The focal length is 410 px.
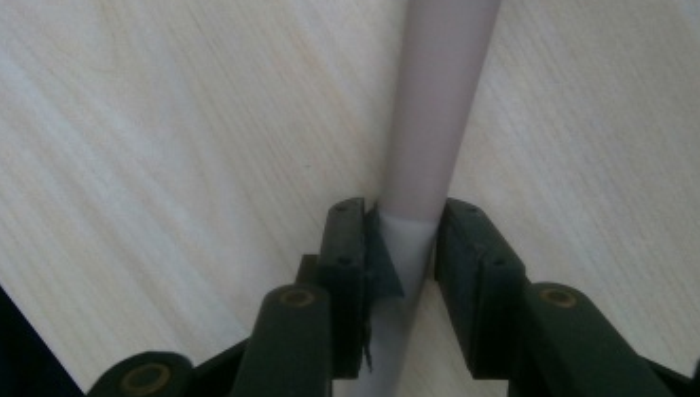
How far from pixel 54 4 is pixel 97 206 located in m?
0.052

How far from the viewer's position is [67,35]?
10.8cm

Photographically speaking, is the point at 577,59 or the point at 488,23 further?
the point at 577,59

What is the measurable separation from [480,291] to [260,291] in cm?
6.8

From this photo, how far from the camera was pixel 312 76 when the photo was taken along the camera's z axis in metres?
0.107

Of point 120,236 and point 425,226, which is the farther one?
point 120,236

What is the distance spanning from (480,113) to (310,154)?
0.046 m

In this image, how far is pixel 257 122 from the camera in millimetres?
110

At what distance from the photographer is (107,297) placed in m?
0.120

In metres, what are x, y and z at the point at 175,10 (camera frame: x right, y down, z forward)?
(-0.044, -0.048, 0.106)

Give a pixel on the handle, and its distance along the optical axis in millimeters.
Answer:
(441, 90), 74 millimeters

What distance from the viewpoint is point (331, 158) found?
111mm

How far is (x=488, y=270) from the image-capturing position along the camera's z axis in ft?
0.227

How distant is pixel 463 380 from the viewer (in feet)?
0.391

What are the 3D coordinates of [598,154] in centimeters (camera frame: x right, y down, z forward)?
(6.6, -1.2, 10.7)

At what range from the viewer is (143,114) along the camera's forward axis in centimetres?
11.1

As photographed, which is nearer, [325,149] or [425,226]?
[425,226]

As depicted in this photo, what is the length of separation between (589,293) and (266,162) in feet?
0.318
